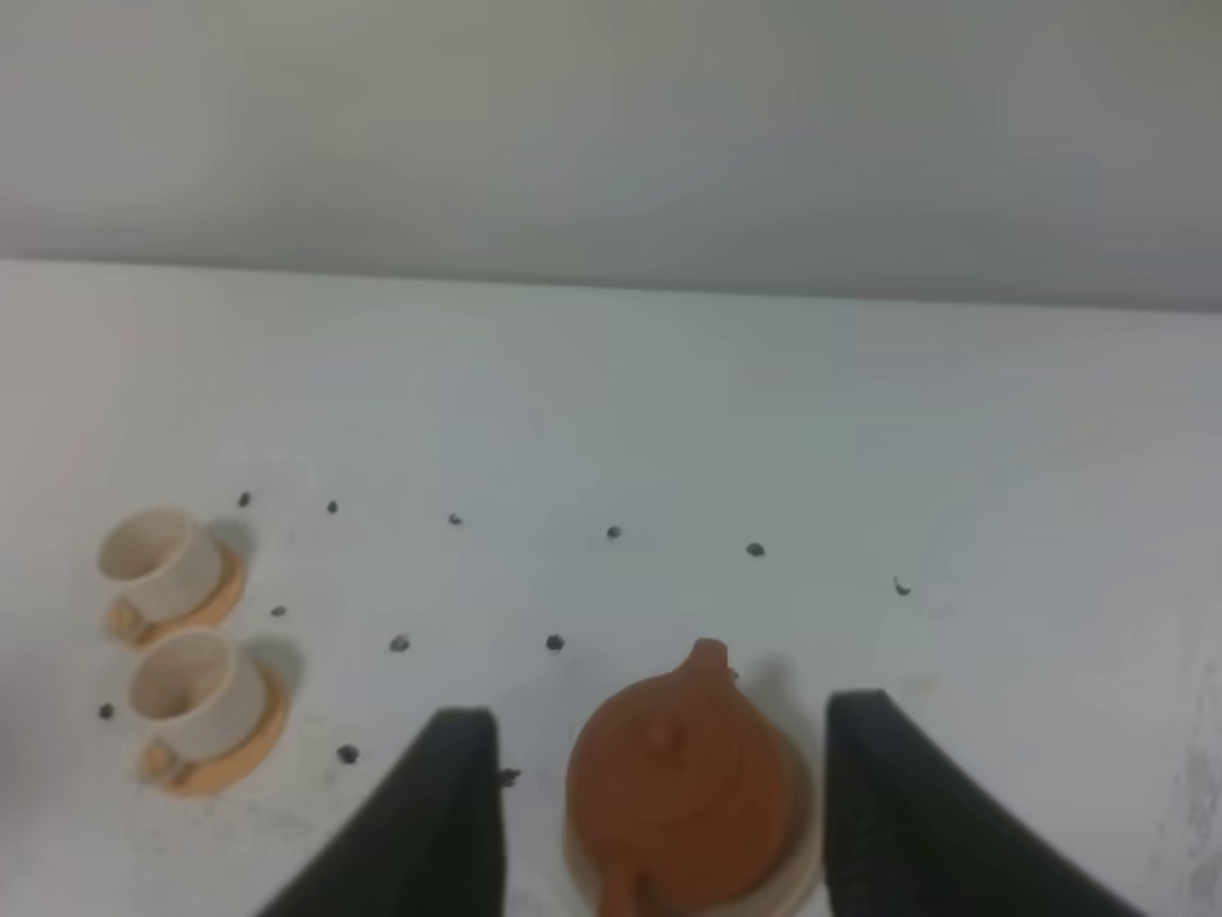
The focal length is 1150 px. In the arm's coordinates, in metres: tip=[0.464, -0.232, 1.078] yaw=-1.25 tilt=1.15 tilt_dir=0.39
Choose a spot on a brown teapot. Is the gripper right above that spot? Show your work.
Brown teapot: at (680, 774)
Going straight down, the gripper lands: below the picture
Offset right in the picture ≈ -0.020 m
Offset up in the picture ≈ 0.148 m
Picture right, in the arm's axes = (cos(yaw), sin(yaw)) = (cos(-1.25), sin(-1.25)) = (0.315, -0.949)
Picture up, in the arm's axes = (-sin(yaw), cos(yaw)) = (0.949, 0.315)
Move = offset right · picture right + offset up · picture up = -0.020 · (0.315, -0.949) + 0.148 · (0.949, 0.315) = (0.134, 0.066) m
Target = tip + move = (0.464, -0.232) + (0.134, 0.066) = (0.598, -0.166) m
Length of the move = √(0.134² + 0.066²) = 0.149 m
Lined up (within 0.02 m)? 0.149 ≥ 0.02, so no
